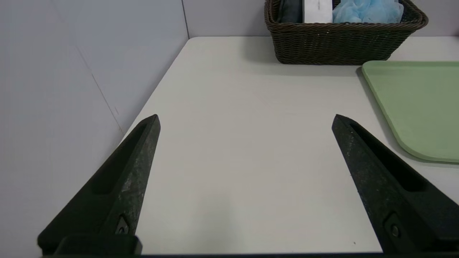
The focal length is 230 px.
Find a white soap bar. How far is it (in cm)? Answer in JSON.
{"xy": [319, 15], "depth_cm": 49.9}
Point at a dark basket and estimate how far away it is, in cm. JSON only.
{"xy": [346, 43], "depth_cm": 45.7}
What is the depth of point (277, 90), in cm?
45.1
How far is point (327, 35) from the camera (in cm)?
44.4
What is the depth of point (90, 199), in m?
0.070
